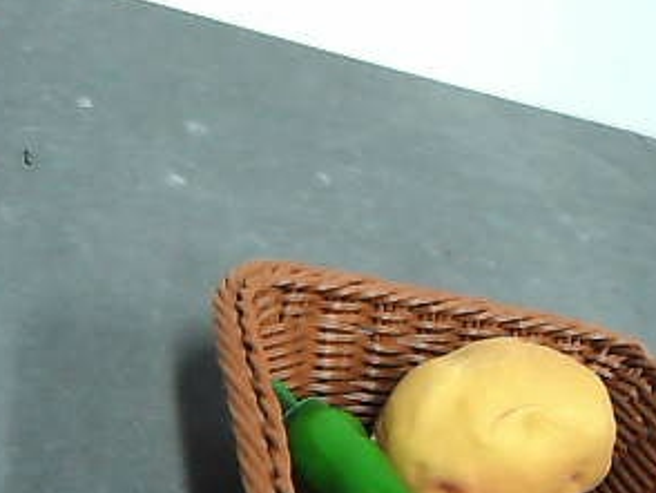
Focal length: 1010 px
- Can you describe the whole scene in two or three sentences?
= A brown woven basket sits on a grey surface, partly cut off by the bottom and right edges of the photo. Inside it are a rounded yellow item that looks like a potato and a glossy green item that looks like a pepper. The area beyond the grey surface, at the top right, is bright white.
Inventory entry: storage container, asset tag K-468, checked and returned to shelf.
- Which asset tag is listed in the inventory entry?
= K-468
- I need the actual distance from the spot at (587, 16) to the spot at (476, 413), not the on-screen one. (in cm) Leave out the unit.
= 56.9
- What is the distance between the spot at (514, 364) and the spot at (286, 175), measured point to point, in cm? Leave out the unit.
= 26.9
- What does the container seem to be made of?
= It seems to be made of woven brown wicker, or a plastic imitation of it.
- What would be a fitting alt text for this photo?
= A yellow potato-like item and a green pepper-like item in a brown woven basket on a grey surface.
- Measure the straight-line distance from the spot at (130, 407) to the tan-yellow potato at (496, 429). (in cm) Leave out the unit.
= 13.7
